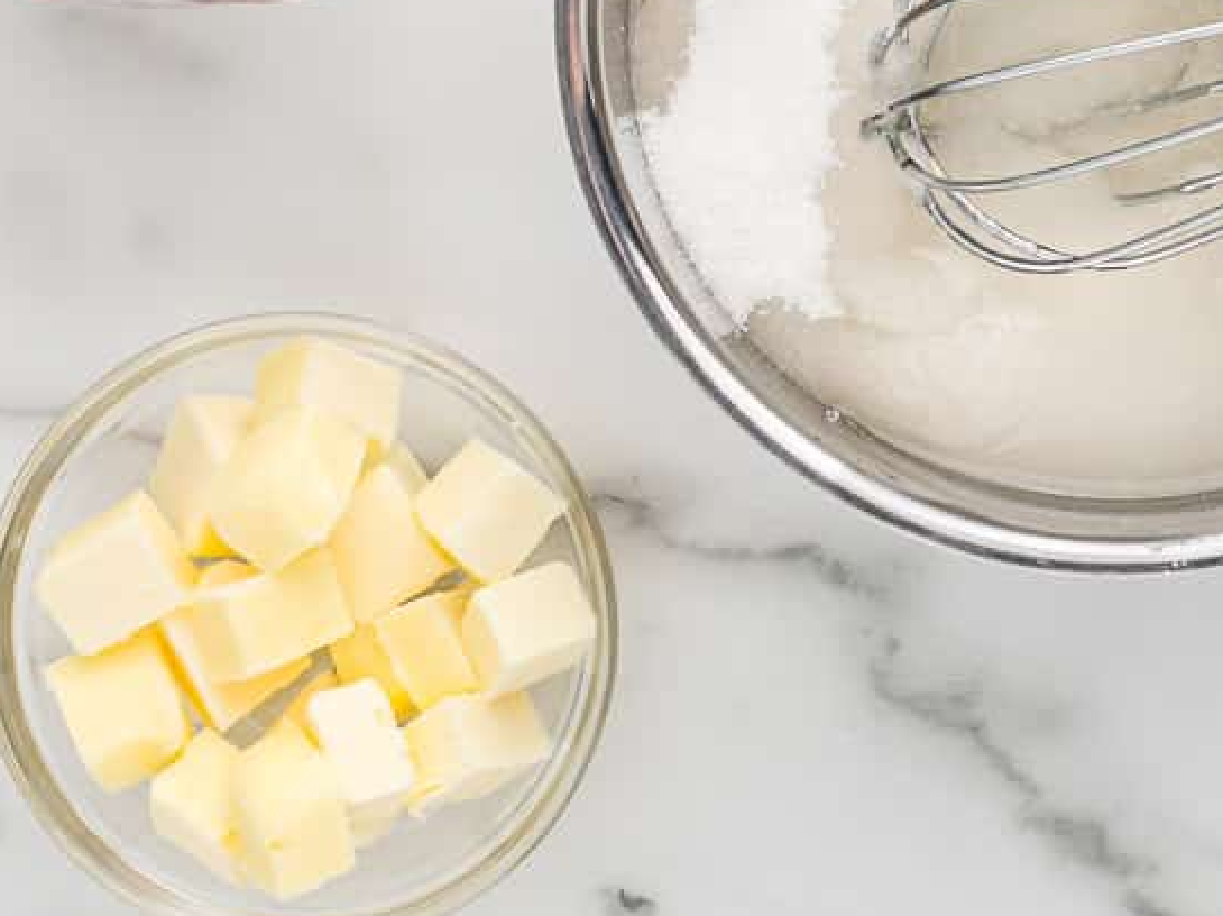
Prompt: The small glass bowl width?
(A) 7.2 in
(B) 3.9 in
Response: B

Prompt: How far away does the small glass bowl sit from the point where this was shot?
(A) 25.8 in
(B) 12.7 in
Response: A

